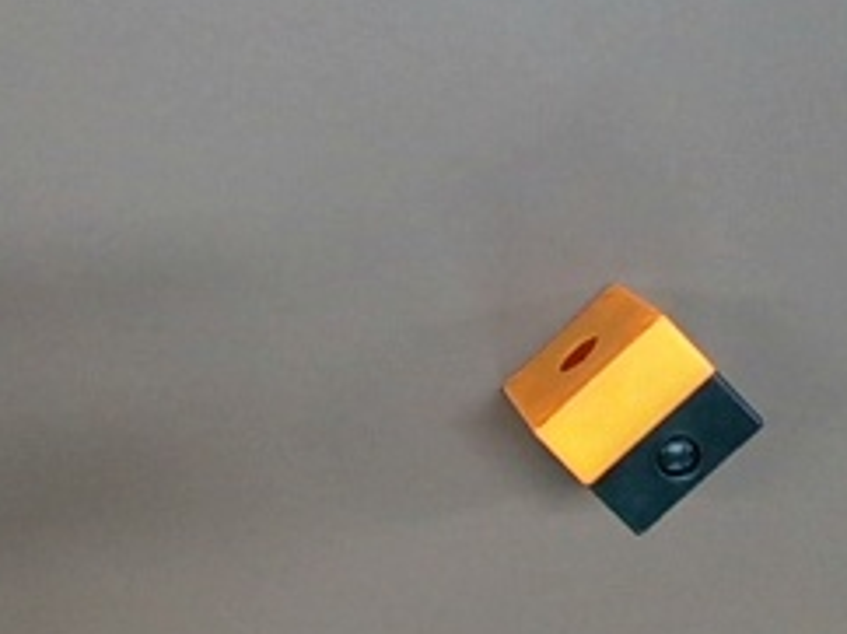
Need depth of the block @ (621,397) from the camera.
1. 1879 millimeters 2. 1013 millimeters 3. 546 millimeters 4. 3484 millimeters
3.
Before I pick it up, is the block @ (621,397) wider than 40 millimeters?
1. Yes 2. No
1.
